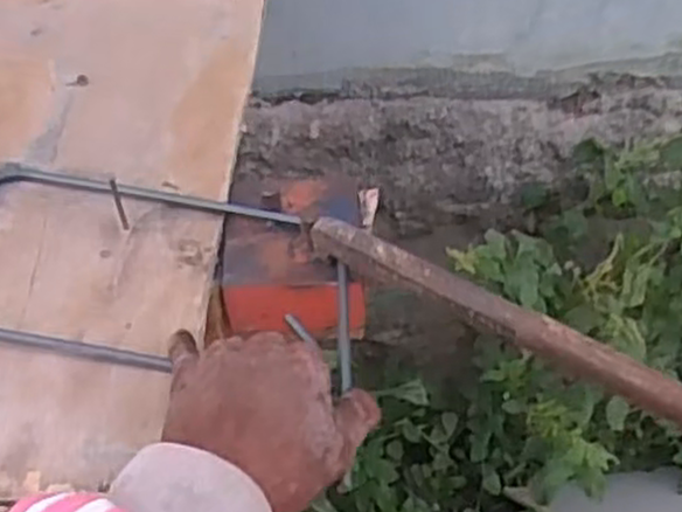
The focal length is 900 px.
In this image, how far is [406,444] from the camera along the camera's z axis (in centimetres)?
201.6

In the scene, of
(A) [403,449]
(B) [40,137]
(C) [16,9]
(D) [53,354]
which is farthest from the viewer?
(A) [403,449]

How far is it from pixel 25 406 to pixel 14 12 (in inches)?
16.14

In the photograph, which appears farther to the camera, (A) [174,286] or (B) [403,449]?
(B) [403,449]

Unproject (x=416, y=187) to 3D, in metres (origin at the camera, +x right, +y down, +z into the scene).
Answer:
(0.143, -0.129, 1.708)

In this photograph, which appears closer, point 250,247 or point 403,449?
point 250,247

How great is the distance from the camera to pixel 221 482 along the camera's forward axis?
37.3 centimetres

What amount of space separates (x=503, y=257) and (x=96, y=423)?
1.021 m

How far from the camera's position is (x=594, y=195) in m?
1.681

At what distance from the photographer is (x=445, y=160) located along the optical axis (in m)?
1.683

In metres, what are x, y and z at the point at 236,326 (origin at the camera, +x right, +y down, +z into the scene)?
(-0.068, 0.046, 0.586)

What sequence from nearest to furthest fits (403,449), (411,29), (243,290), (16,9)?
(243,290), (16,9), (411,29), (403,449)

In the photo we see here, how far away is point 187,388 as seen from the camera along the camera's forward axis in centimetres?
43.6

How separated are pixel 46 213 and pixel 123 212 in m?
0.055

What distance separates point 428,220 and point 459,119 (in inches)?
8.10

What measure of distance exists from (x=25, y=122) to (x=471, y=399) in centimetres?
151.4

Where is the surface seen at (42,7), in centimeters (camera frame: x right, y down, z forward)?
(-25.9, -21.5, 77.7)

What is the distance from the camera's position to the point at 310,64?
5.280ft

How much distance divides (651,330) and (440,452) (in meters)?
0.559

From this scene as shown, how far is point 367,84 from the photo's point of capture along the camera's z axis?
1.634 metres

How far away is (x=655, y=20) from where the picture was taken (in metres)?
1.584

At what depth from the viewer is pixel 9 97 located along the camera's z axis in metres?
0.689

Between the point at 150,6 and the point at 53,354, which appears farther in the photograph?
the point at 150,6
